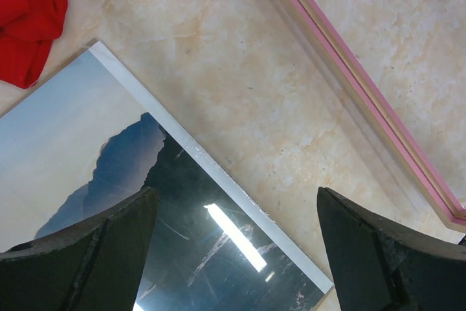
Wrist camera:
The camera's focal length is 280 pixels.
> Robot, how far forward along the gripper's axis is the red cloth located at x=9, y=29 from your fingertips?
~16.0 cm
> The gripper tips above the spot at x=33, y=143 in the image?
no
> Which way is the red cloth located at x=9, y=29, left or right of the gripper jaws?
left
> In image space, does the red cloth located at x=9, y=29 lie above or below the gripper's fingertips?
above
